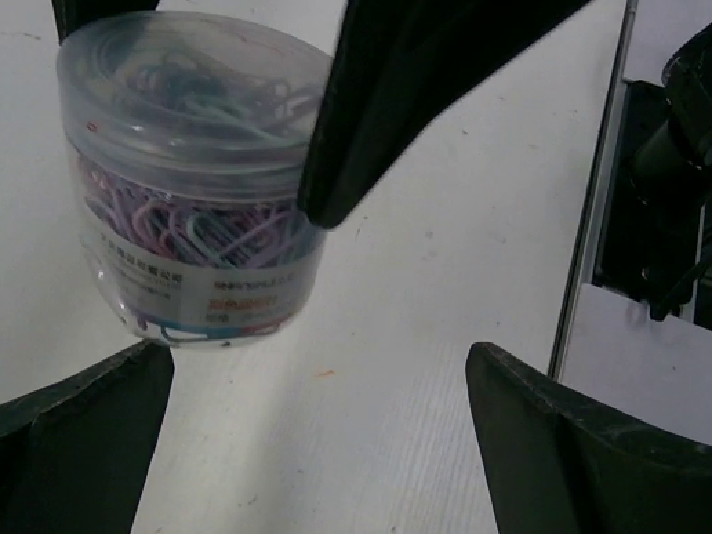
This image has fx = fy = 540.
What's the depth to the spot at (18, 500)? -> 7.8 cm.
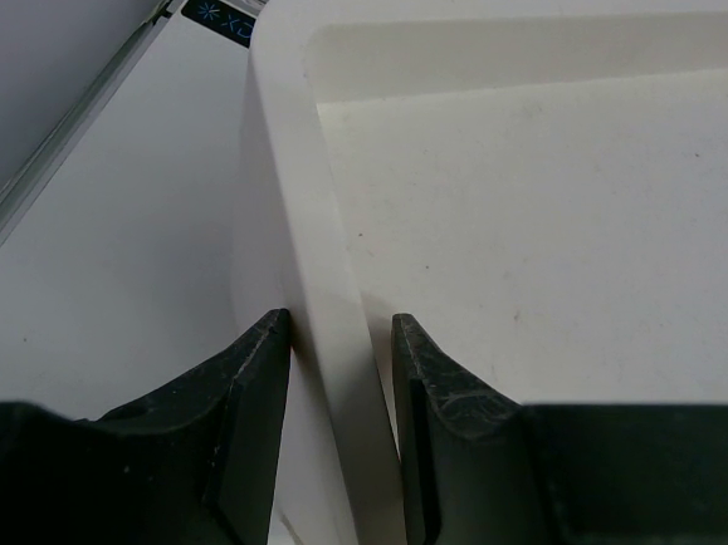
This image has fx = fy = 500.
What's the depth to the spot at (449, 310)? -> 16.0 cm.
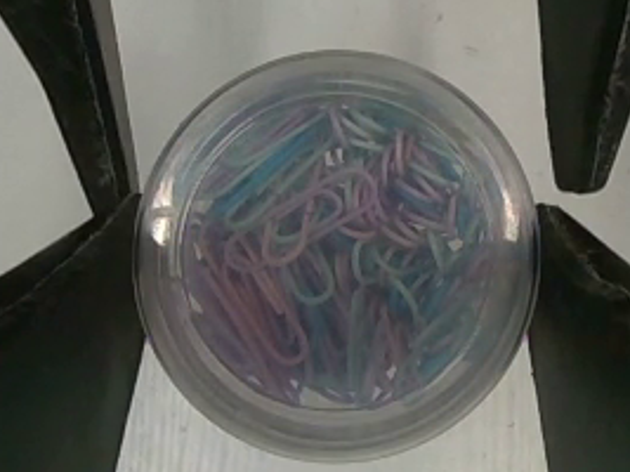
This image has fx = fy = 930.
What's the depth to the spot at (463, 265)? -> 13.5 cm.
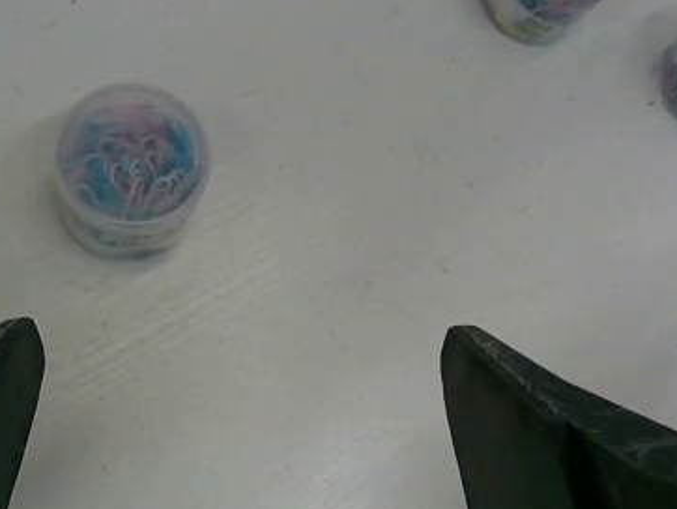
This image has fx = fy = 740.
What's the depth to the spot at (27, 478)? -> 28.0 cm.
